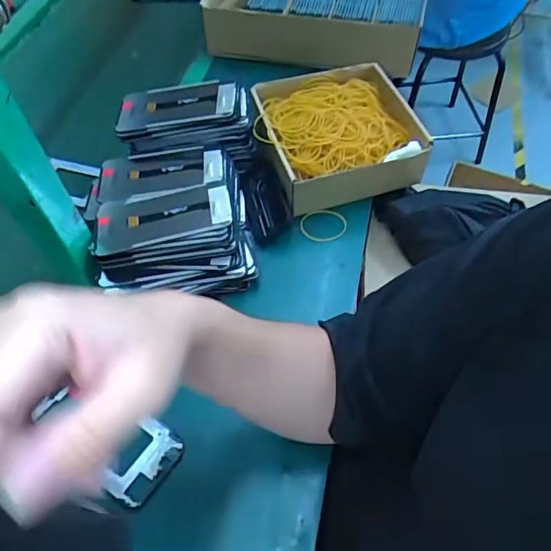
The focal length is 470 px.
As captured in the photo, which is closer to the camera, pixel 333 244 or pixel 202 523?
pixel 202 523

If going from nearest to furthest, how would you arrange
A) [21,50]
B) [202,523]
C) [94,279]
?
1. [202,523]
2. [94,279]
3. [21,50]

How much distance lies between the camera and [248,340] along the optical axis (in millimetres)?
308

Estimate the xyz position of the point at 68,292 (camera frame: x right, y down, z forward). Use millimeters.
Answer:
(-90, 7, 205)

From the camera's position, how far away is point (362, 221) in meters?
0.633

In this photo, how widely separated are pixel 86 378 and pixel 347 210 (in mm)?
502

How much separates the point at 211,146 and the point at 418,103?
1603 mm

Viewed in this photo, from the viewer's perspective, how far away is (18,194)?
43.6 centimetres

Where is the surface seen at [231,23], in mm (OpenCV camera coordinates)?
(-75, -430, 806)

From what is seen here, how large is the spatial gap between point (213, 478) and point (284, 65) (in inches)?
26.40

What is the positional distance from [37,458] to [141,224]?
399mm

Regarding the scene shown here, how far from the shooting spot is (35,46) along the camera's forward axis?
0.996 m

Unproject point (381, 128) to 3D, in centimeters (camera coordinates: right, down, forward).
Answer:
(14.4, -20.0, 64.4)

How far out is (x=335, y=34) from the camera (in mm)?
732

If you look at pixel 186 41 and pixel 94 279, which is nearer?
pixel 94 279

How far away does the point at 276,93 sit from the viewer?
26.73 inches

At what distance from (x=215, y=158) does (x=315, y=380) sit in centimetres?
33.9

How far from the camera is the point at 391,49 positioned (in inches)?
30.34

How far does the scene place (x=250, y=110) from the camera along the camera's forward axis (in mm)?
613

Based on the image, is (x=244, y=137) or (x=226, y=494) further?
(x=244, y=137)

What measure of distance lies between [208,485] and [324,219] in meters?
0.349

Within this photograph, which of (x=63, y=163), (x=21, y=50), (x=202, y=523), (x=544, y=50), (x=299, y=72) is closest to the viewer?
(x=202, y=523)

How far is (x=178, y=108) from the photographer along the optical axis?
1.991 feet
